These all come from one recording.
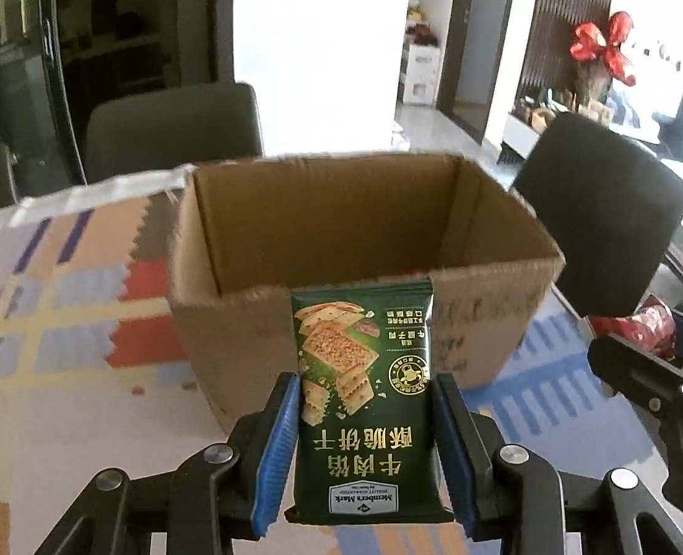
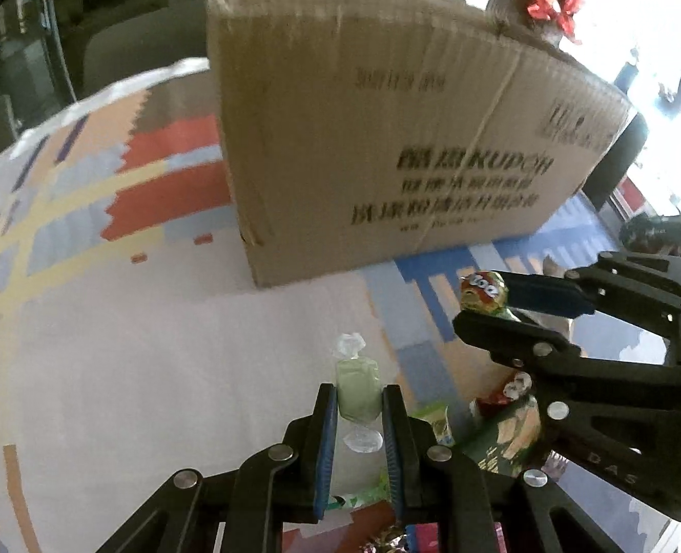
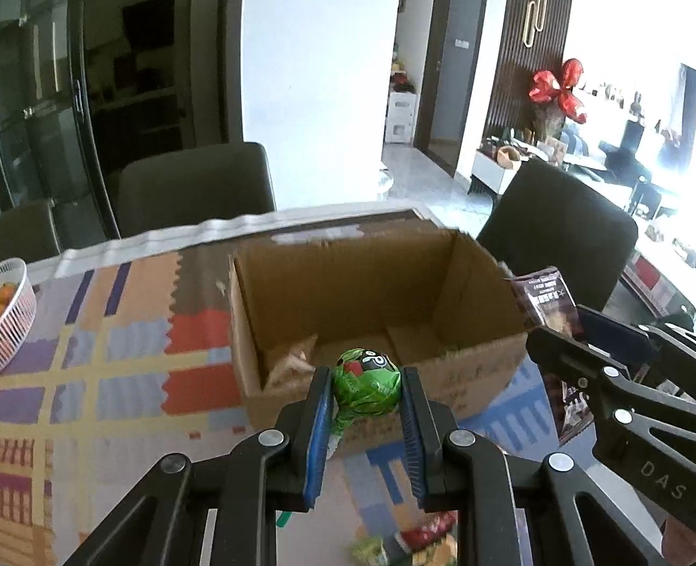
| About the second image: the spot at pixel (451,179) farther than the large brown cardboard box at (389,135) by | 3.3 centimeters |
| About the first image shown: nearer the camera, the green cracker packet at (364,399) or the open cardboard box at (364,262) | the green cracker packet |
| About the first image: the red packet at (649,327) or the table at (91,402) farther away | the table |
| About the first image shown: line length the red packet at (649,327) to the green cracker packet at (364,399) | 12.5 centimeters |
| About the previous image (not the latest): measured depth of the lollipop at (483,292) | 13.0 centimeters |
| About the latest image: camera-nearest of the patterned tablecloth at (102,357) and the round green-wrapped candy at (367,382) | the round green-wrapped candy |
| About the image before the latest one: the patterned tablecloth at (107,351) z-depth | 15.6 centimeters |
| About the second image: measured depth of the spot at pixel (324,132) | 10.3 centimeters |
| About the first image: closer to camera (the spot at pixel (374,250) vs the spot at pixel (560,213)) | the spot at pixel (374,250) |
